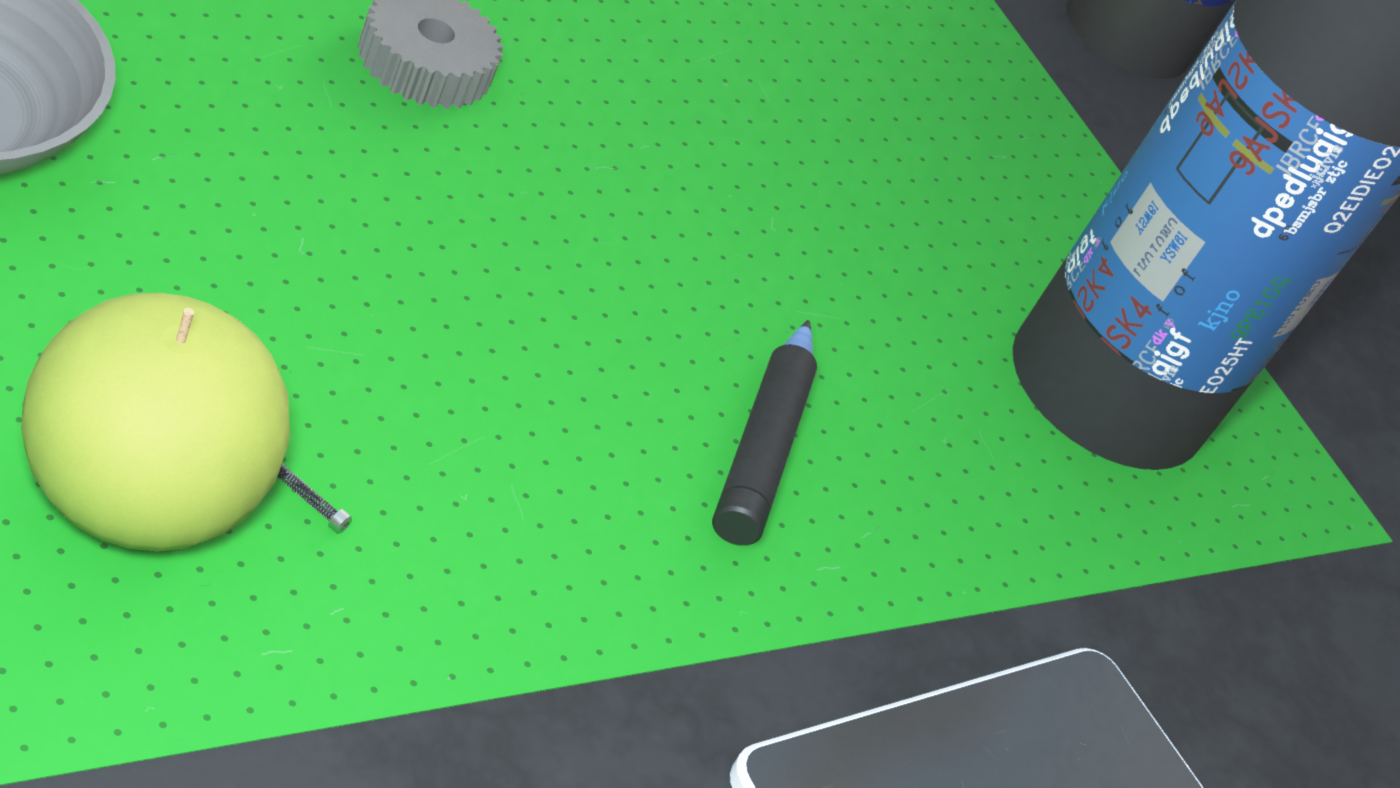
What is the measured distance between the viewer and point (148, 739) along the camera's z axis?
20.61 inches

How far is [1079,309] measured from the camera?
0.714 metres

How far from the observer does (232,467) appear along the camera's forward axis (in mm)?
531

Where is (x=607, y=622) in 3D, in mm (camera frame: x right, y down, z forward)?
(-26, 64, 602)

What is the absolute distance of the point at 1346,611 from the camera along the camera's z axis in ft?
2.374

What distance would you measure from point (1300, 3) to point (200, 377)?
33.2cm

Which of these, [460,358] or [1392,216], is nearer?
[460,358]

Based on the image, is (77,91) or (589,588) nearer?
(589,588)

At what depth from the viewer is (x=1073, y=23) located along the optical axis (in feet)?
3.033

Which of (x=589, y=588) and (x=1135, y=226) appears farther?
(x=1135, y=226)

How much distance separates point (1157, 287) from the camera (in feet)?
2.254

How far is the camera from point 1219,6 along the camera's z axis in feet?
2.953

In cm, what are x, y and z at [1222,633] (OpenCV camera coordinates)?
(16.9, 7.7, 69.3)

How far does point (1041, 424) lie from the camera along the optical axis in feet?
2.401

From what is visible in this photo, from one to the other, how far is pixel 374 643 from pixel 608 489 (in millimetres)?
98

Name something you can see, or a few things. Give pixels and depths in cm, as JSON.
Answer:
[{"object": "gear", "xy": [430, 50], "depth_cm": 72.6}, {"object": "marker", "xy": [766, 441], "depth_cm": 65.3}]

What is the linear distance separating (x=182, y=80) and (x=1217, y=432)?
377mm

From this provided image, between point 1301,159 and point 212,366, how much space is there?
32.7 centimetres
